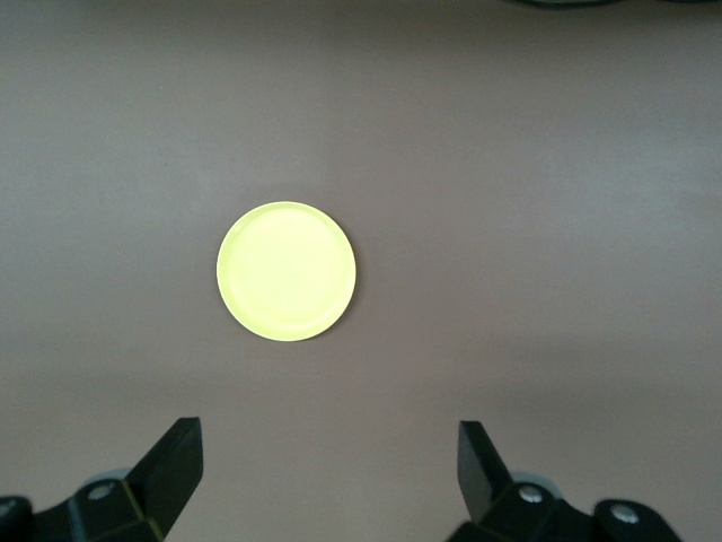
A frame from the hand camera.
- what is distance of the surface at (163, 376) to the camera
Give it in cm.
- I'd say 60.7cm.
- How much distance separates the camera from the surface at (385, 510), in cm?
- Its depth is about 60.1cm.
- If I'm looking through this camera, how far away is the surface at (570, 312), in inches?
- Close to 22.9in.
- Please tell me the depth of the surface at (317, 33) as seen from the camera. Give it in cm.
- Maybe 57.2cm.
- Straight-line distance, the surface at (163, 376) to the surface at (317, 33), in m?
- Around 0.511m.
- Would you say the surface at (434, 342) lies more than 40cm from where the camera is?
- Yes
